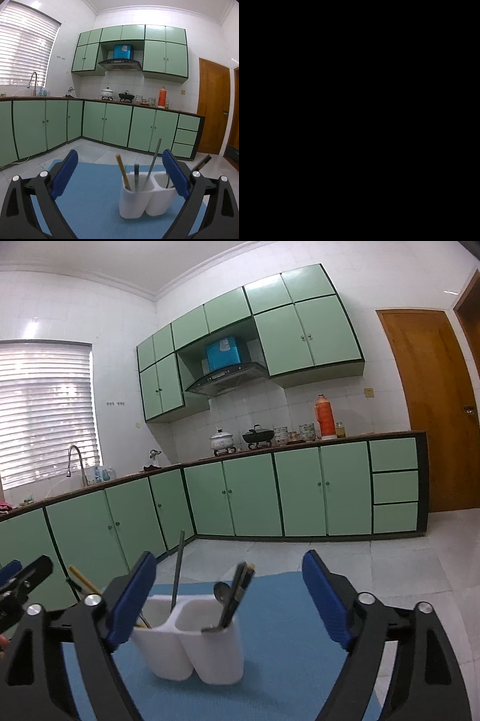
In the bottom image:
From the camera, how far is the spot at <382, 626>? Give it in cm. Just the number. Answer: 6.1
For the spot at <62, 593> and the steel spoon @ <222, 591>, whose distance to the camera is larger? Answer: spot at <62, 593>
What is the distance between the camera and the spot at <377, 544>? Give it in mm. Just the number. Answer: 1396
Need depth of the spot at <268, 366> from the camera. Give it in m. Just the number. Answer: 1.683
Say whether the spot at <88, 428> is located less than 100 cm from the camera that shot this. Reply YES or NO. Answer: NO
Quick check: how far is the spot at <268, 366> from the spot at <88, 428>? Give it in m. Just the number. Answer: 1.745
